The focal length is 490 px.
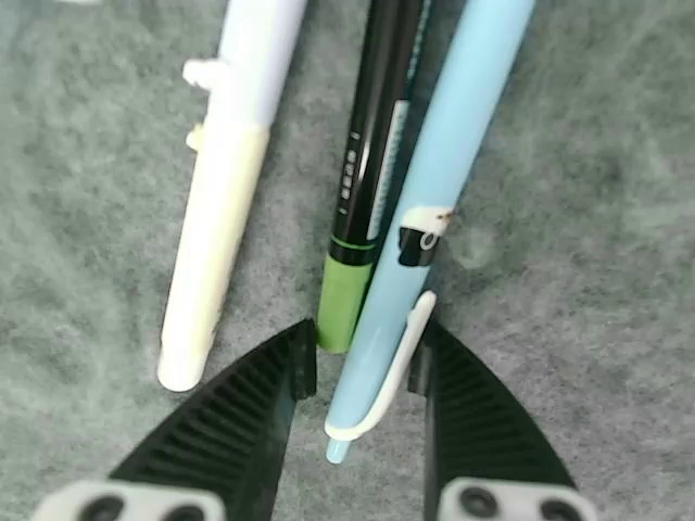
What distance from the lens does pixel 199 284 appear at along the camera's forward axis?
114 mm

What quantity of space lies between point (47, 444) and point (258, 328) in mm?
83

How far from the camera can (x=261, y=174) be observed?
0.11 m

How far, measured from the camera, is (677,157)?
10.1 centimetres

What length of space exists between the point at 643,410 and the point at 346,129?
0.11 meters

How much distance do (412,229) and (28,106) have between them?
85 millimetres

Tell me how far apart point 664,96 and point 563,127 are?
19mm

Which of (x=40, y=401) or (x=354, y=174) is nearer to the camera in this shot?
(x=354, y=174)

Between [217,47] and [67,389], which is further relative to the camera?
[67,389]

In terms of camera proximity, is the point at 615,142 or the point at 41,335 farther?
the point at 41,335

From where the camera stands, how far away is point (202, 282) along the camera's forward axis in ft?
0.37

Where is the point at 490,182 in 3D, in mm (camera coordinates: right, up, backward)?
(28, 17, -105)

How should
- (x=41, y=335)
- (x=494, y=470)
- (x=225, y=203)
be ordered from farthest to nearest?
1. (x=41, y=335)
2. (x=225, y=203)
3. (x=494, y=470)

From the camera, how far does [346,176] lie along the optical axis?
0.331 ft

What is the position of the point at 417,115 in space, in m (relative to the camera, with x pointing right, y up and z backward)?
(0.012, 0.030, -0.102)

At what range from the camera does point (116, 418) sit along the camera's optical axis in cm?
14.3

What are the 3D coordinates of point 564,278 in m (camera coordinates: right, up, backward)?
(0.048, -0.004, -0.115)

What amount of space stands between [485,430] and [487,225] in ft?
0.14

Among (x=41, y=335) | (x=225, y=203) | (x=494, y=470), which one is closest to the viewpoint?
(x=494, y=470)

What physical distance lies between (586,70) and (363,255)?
0.188ft

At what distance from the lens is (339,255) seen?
4.27 inches

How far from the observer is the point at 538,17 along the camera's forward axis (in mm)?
91

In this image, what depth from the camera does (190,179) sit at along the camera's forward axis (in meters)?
0.11
